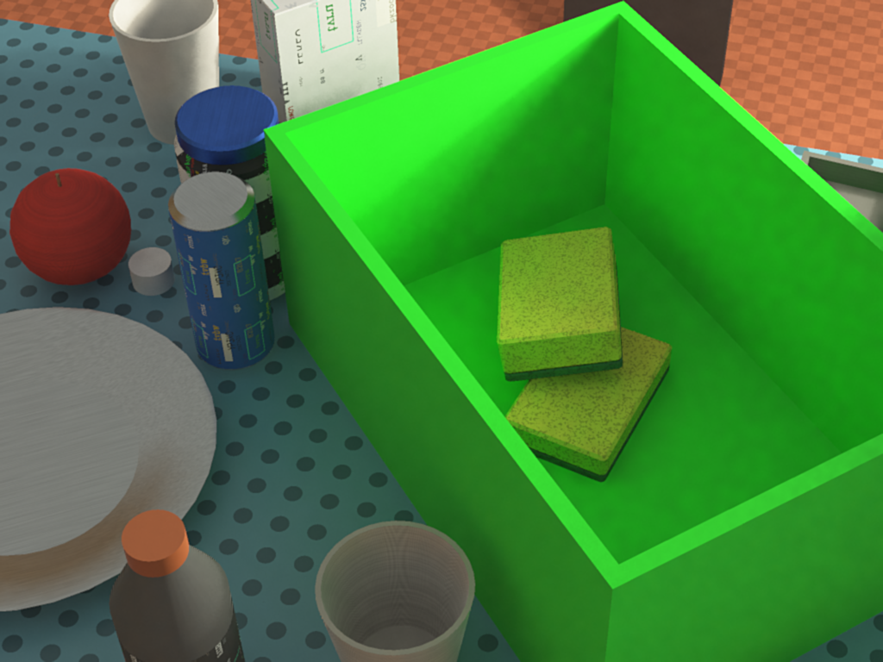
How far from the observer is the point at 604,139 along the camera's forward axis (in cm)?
108.3

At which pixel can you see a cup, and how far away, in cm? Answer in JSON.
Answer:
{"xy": [169, 59], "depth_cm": 112.1}

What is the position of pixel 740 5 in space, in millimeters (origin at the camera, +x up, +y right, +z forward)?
(571, 524, 2714)

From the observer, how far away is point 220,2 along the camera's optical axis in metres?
2.75

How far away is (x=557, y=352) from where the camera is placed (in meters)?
0.96

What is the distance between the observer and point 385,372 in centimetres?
89.6

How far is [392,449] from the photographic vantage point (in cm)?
94.4

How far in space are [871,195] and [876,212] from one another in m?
0.02

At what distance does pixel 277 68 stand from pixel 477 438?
35.8 centimetres

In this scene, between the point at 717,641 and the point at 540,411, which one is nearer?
the point at 717,641

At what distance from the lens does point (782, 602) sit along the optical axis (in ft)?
2.66

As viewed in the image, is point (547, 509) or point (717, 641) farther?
point (717, 641)

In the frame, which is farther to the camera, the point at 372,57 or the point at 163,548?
the point at 372,57

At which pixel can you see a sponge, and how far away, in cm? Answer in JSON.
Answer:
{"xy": [559, 305], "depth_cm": 97.6}

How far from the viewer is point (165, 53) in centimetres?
111.6

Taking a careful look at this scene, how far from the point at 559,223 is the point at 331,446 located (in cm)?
25.4

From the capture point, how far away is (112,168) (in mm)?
1173

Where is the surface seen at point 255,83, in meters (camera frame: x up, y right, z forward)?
(0.199, -0.149, 1.242)

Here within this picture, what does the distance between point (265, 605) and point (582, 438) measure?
0.710 feet
